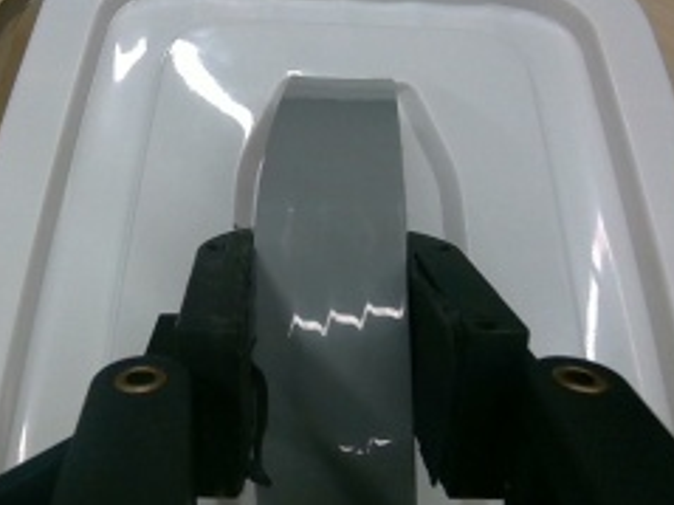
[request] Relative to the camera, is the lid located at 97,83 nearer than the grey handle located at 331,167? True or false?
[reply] false
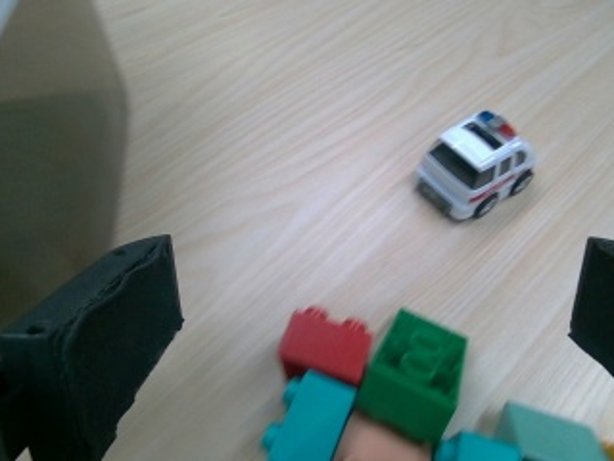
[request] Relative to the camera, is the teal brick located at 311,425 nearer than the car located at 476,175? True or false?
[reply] true
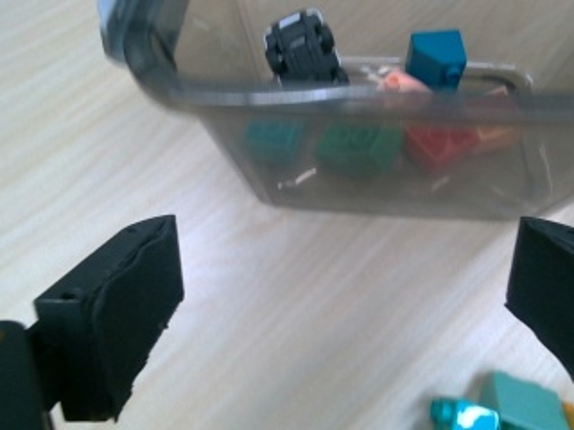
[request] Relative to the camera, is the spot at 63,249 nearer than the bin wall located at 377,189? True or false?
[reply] false
